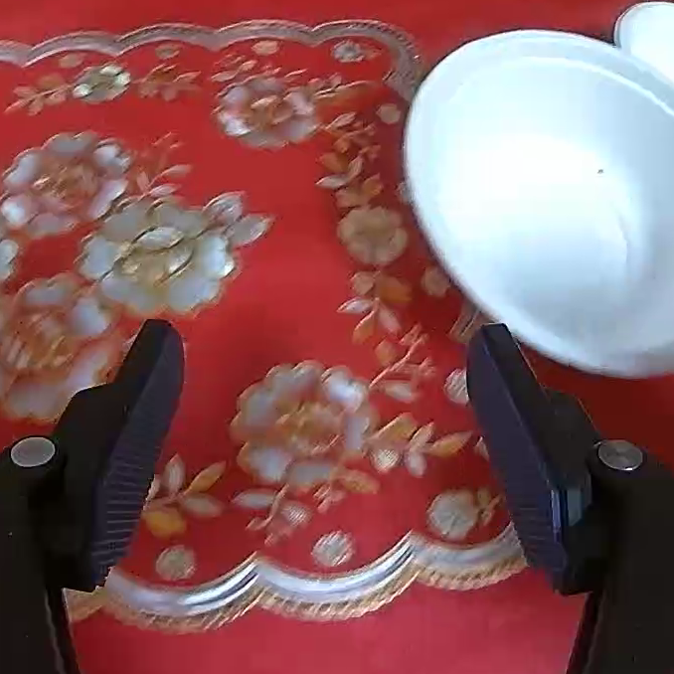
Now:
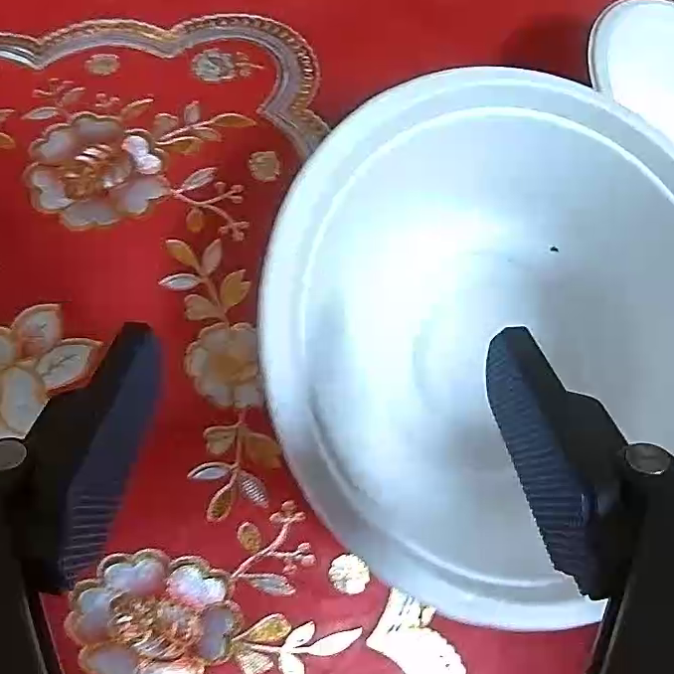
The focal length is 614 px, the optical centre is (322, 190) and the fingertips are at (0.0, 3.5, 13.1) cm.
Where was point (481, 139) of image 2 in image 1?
[540, 81]
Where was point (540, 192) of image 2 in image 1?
[589, 127]
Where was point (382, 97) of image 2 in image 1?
[461, 50]
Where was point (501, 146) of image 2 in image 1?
[555, 87]
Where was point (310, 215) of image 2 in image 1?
[419, 134]
